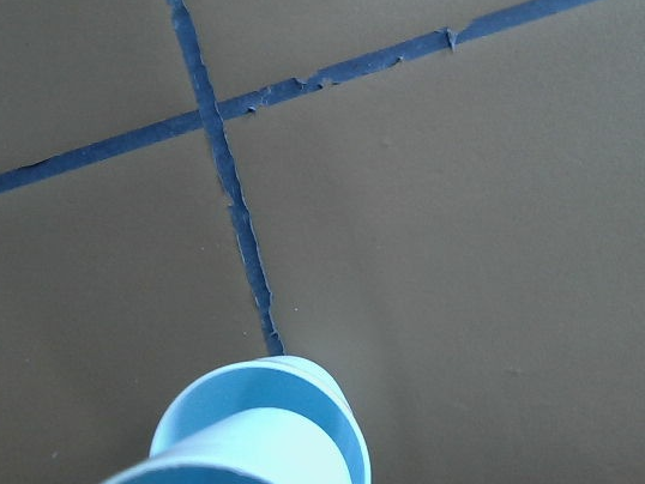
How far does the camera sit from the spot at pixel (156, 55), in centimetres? 28.7 cm
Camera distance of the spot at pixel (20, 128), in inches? 11.4 in
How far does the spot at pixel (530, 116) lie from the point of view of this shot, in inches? 10.8 in
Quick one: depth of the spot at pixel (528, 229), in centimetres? 27.1 cm
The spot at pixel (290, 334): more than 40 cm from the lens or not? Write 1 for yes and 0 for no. 0
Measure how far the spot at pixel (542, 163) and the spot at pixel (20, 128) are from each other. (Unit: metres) 0.267 m
